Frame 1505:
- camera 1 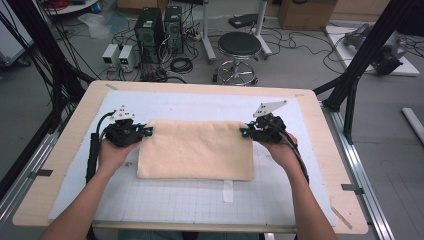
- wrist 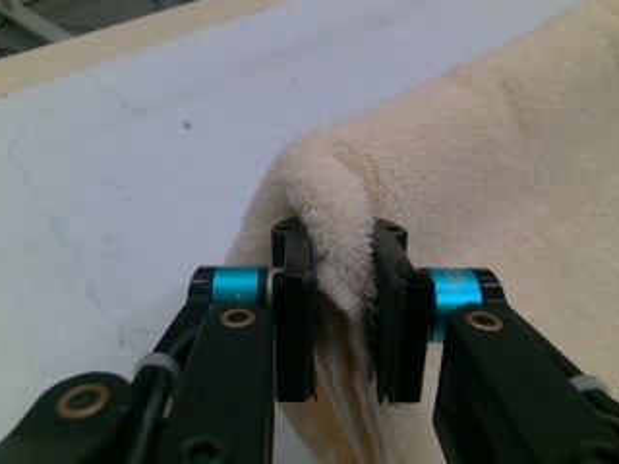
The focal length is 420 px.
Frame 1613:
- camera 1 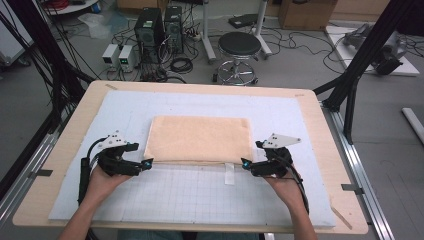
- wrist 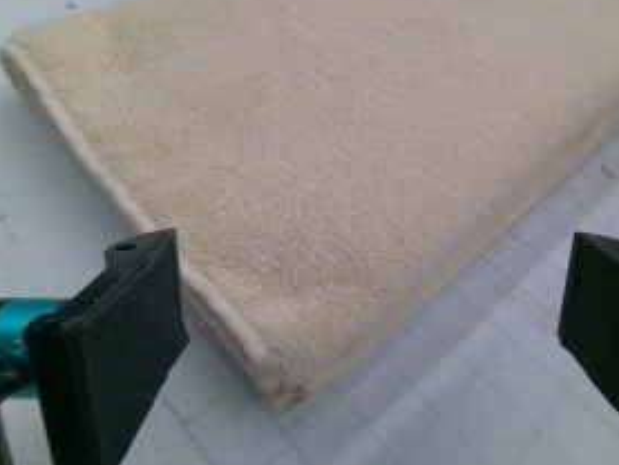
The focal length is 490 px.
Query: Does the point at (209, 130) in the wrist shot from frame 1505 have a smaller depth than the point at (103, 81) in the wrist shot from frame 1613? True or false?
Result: False.
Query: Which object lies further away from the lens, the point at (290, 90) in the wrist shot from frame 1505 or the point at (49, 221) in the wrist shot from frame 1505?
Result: The point at (290, 90) in the wrist shot from frame 1505.
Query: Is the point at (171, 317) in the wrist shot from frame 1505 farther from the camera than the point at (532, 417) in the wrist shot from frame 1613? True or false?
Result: True.
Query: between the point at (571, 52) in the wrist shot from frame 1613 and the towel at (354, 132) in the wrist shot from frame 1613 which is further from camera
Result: The point at (571, 52) in the wrist shot from frame 1613.
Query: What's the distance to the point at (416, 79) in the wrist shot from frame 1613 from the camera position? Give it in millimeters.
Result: 209 mm.
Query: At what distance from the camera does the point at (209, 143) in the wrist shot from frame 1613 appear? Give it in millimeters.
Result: 173 mm.
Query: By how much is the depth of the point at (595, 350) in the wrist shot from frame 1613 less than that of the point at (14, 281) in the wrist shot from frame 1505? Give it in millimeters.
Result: 95 mm.
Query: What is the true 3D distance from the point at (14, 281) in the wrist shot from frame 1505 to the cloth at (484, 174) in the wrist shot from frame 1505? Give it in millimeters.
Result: 209 mm.
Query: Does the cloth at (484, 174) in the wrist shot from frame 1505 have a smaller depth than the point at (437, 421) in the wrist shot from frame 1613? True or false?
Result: False.
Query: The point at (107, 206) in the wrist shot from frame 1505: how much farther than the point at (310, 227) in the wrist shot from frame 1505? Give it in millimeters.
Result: 99 mm.
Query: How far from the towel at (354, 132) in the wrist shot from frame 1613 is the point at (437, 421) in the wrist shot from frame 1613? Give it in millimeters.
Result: 104 mm.
